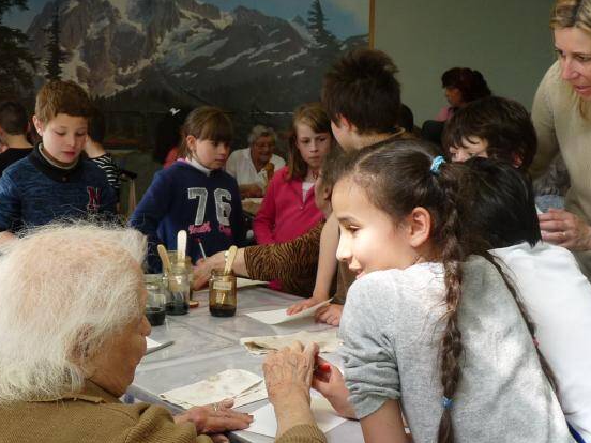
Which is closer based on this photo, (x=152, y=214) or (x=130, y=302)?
(x=130, y=302)

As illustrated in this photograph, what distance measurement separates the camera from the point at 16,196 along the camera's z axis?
3.12 m

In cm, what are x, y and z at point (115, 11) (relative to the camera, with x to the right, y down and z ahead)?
(-183, -213, 787)

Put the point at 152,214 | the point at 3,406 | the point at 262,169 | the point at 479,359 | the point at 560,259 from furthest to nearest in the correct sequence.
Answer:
1. the point at 262,169
2. the point at 152,214
3. the point at 560,259
4. the point at 479,359
5. the point at 3,406

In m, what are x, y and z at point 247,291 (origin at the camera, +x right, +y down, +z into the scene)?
(-0.17, 0.26, 2.80)

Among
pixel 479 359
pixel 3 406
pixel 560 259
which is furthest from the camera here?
pixel 560 259

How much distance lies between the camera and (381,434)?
3.96ft

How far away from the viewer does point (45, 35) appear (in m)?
7.89

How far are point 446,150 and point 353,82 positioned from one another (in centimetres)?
37

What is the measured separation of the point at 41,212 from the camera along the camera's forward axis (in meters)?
3.13

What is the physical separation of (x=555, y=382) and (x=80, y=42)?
734cm

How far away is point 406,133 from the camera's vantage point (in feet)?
7.76

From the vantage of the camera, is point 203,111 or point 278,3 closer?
point 203,111

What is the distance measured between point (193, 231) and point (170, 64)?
5.00 metres

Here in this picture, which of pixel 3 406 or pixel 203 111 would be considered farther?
pixel 203 111

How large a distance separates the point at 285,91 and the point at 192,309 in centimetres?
555

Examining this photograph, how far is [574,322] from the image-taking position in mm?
1421

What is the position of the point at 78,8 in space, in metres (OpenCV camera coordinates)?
(-2.20, -2.16, 7.84)

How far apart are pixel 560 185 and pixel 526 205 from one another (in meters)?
0.90

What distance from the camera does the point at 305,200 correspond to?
3464mm

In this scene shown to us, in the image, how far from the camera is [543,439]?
1189 mm

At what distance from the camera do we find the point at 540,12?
23.7ft

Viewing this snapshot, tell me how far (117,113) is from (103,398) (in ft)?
23.6
